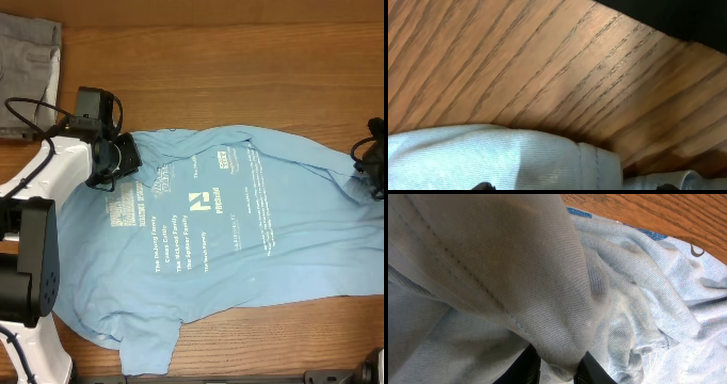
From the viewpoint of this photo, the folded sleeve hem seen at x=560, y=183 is 10.3 cm away.
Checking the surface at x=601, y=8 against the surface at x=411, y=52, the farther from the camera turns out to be the surface at x=411, y=52.
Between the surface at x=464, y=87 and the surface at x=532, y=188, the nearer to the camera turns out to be the surface at x=532, y=188.
